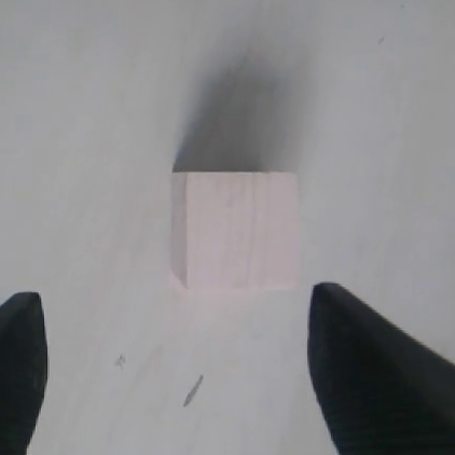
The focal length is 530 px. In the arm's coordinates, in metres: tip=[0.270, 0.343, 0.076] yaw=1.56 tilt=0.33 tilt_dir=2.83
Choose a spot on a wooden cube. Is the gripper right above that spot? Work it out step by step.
Wooden cube: at (233, 226)
Going straight down, the gripper lands at: (144, 253)
Gap right in the image ≈ 0.027 m
Gap up in the image ≈ 0.016 m
Image right, in the arm's axes = (cos(yaw), sin(yaw)) = (cos(1.56), sin(1.56)) = (0.011, 1.000)
Image up, in the arm's axes = (-sin(yaw), cos(yaw)) = (-1.000, 0.011)
Move = gap right × image right + gap up × image up = 0.027 × (0.011, 1.000) + 0.016 × (-1.000, 0.011) = (-0.016, 0.027) m
Goal = tip + move = (0.270, 0.343) + (-0.016, 0.027) = (0.254, 0.370) m
Distance to move = √((-0.016)² + 0.027²) = 0.031 m
Lined up (within 0.02 m)? 0.031 ≥ 0.02, so no
